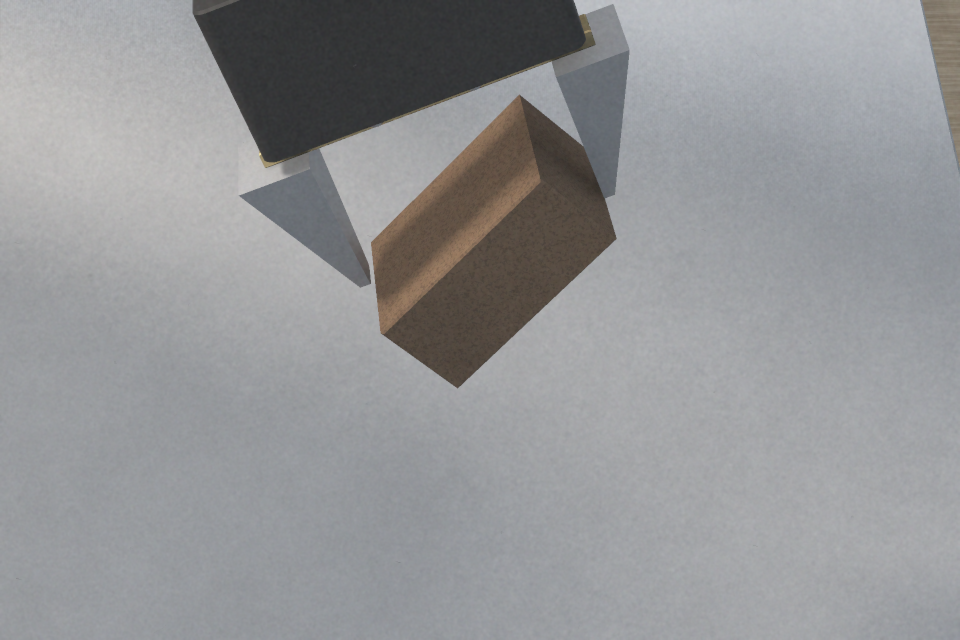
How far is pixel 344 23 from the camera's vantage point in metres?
0.678

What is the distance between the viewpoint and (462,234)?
0.721 metres

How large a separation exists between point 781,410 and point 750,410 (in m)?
0.014

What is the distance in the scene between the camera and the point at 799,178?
3.258ft

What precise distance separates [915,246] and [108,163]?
364 mm

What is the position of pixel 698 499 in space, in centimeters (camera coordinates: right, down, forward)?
(9.2, 7.6, 91.3)

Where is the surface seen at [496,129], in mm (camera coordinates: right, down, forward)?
(6, -66, 748)

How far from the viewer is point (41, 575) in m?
0.858

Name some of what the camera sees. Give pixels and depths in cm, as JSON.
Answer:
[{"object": "box", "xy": [489, 243], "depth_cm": 71.0}]

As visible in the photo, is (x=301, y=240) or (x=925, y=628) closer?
(x=301, y=240)

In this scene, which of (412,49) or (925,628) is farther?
(925,628)

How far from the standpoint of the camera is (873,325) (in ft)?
3.161

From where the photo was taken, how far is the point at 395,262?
750 millimetres

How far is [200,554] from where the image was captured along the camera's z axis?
871mm

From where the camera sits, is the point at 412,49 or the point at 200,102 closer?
the point at 412,49

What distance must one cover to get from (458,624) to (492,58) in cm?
27.7

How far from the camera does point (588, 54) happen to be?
699 millimetres

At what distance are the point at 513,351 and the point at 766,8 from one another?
22.7 cm
